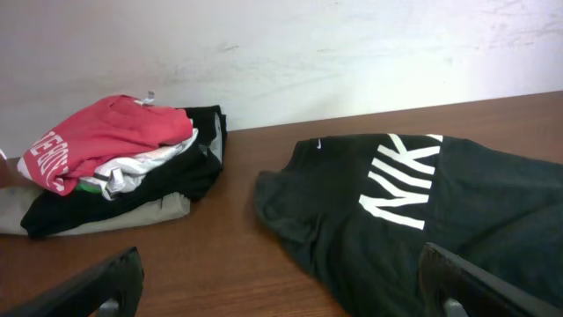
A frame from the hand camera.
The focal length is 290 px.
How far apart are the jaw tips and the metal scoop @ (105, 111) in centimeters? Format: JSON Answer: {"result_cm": null}
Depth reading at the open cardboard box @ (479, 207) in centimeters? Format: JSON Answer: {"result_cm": null}
